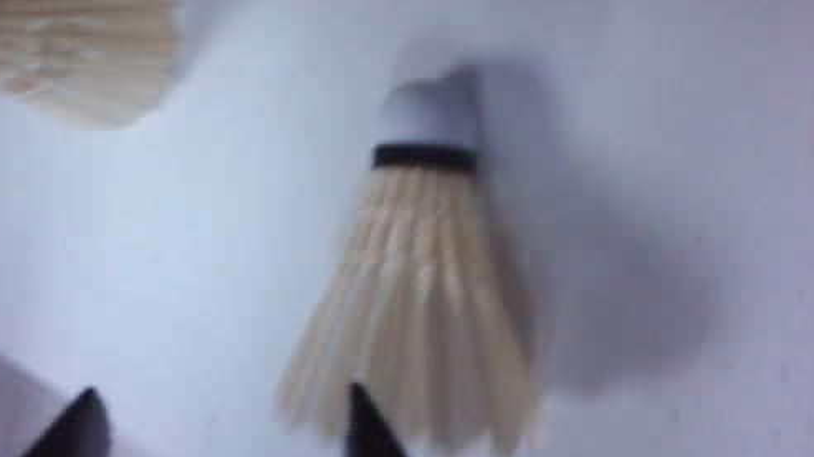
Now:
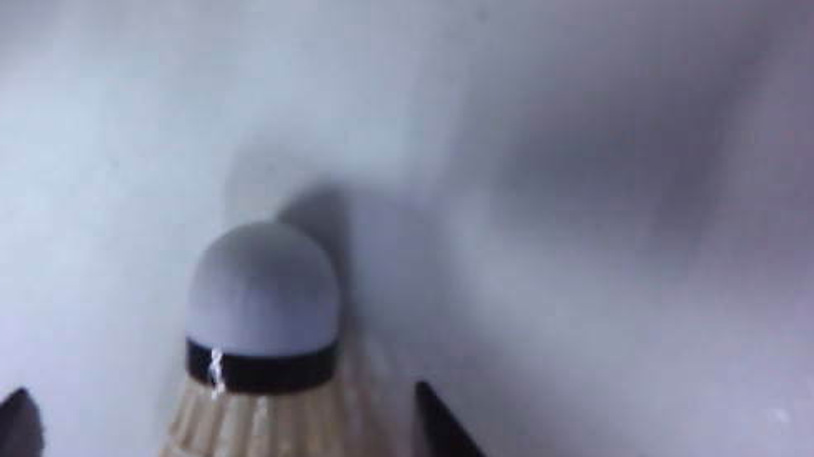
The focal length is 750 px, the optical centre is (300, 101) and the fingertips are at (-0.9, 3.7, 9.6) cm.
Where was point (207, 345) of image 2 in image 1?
[391, 142]
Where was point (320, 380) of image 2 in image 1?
[467, 166]
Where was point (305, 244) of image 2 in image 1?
[454, 89]
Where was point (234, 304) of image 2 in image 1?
[409, 114]
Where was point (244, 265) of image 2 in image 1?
[414, 94]
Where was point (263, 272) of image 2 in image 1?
[428, 97]
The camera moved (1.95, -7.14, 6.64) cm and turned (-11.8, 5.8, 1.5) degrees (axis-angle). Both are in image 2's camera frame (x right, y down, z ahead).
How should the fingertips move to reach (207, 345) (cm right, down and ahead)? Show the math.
Match in image 1: (391, 142)
Lens distortion: small
With the camera's turn undone = (391, 142) rotated by (11.8, -5.8, -1.5) degrees = (314, -15)
Shift in y = -15 − 345 = -360 px
Pixels from centre = -15 − 101 = -116 px
Depth = (focal length × move down − pixels from centre × move ahead) ÷ shift = (750 × (-7.14) − (-116) × 6.64) ÷ (-360) = (-5355 − (-770.24)) ÷ (-360) = -4584.76 ÷ (-360) = 12.7 cm
Right of the camera = (x − centre x) × depth ÷ focal length = (207 − 300) × 12.7 ÷ 750 = -1.6 cm
Down from the camera = (y − centre y) × depth ÷ focal length = (345 − 101) × 12.7 ÷ 750 = 4.1 cm
Offset = (right, down, depth) − fingertips = (-1.6, 4.1, 12.7) − (-0.9, 3.7, 9.6) = (-0.7, 0.4, 3.1) cm
Between the fingers? no
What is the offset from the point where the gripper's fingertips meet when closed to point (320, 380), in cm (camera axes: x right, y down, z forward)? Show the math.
Match in image 1: (467, 166)
Lens distortion: small
With the camera's turn undone = (467, 166) rotated by (11.8, -5.8, -1.5) degrees = (389, 8)
Shift in y = 8 − 380 = -372 px
Pixels from centre = 8 − 101 = -93 px
Depth = (focal length × move down − pixels from centre × move ahead) ÷ shift = (750 × (-7.14) − (-93) × 6.64) ÷ (-372) = (-5355 − (-617.52)) ÷ (-372) = -4737.48 ÷ (-372) = 12.7 cm
Right of the camera = (x − centre x) × depth ÷ focal length = (320 − 300) × 12.7 ÷ 750 = 0.3 cm
Down from the camera = (y − centre y) × depth ÷ focal length = (380 − 101) × 12.7 ÷ 750 = 4.7 cm
Offset = (right, down, depth) − fingertips = (0.3, 4.7, 12.7) − (-0.9, 3.7, 9.6) = (1.2, 1.0, 3.1) cm
Between the fingers? no
